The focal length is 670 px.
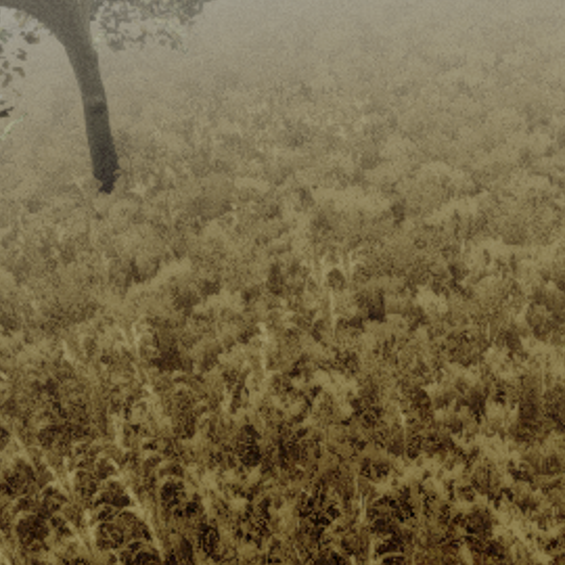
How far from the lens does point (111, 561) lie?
4500 millimetres

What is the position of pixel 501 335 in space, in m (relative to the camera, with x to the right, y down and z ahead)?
(1.83, 0.41, 5.68)

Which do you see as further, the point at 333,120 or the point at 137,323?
the point at 333,120

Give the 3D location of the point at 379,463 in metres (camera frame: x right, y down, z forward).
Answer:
(0.69, 1.23, 4.91)

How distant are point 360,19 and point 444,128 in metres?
11.4

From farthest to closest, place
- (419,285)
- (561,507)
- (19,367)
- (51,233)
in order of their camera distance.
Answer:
(51,233), (419,285), (19,367), (561,507)

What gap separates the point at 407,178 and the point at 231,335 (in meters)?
3.27

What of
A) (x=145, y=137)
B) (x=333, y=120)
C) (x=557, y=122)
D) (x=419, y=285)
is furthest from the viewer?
(x=145, y=137)

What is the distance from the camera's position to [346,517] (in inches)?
154

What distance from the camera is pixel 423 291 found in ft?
20.0

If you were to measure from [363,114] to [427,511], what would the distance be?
305 inches

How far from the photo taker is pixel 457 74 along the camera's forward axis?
484 inches

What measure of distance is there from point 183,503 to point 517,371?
2541mm

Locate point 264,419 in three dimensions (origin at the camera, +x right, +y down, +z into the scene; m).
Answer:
(-0.13, 1.01, 5.35)

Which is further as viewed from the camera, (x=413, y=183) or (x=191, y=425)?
(x=413, y=183)

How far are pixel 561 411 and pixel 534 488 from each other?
781 mm

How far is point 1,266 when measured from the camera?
8084 mm

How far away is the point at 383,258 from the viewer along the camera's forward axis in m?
7.24

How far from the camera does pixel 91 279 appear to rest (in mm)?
7795

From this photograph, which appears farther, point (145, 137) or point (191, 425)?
point (145, 137)

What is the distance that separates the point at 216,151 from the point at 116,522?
656cm

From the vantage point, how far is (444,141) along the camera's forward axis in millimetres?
9876

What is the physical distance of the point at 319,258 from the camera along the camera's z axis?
6529 millimetres
